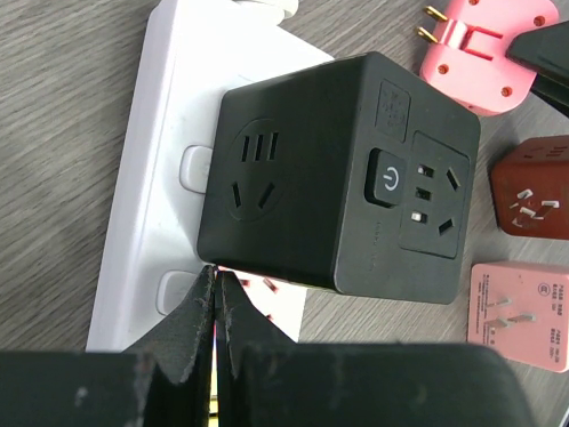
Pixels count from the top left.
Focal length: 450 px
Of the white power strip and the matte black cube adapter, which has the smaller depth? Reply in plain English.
Closer: the matte black cube adapter
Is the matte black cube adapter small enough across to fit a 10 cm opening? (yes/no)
Yes.
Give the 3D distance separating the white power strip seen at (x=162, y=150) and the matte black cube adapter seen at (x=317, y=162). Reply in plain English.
That's roughly 5.1 cm.
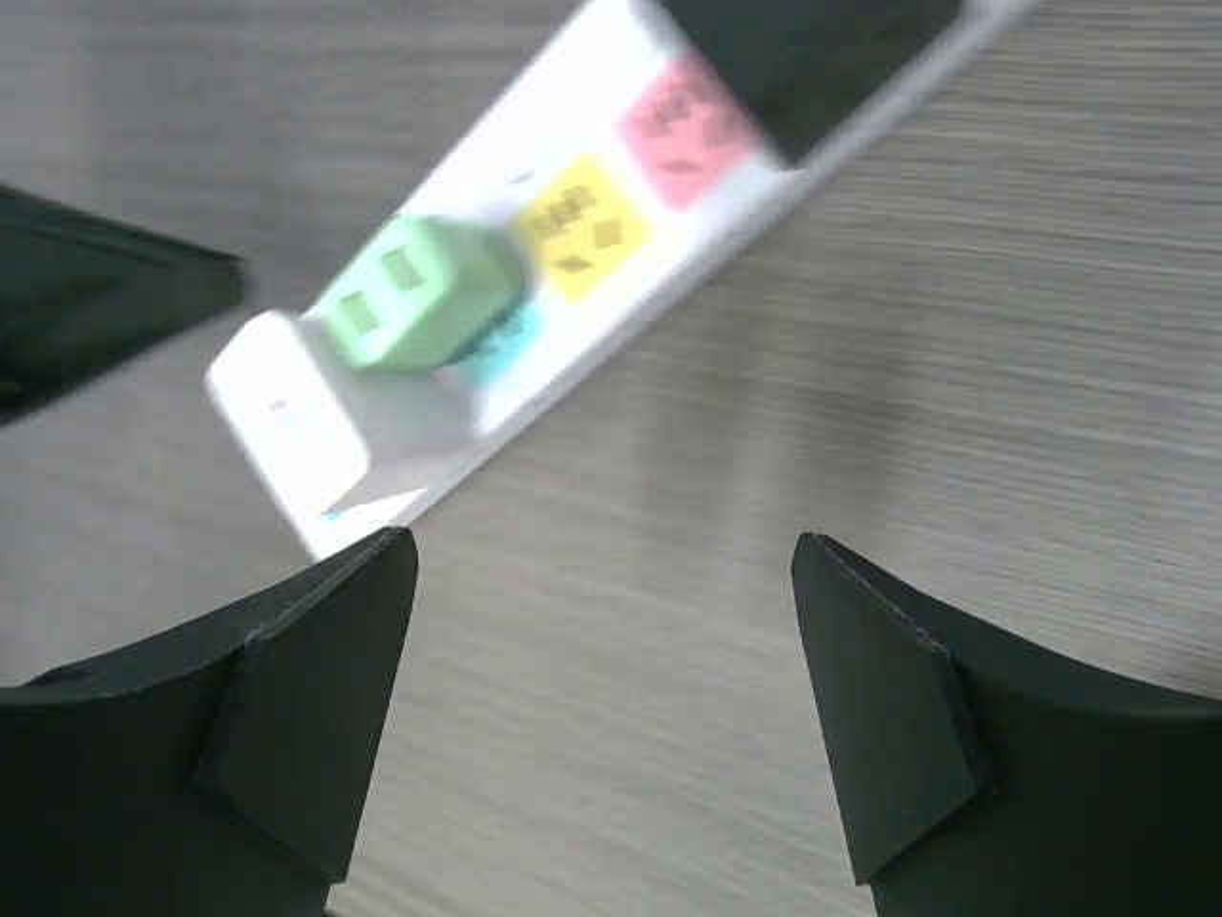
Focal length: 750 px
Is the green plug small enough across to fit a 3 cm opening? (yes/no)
No.
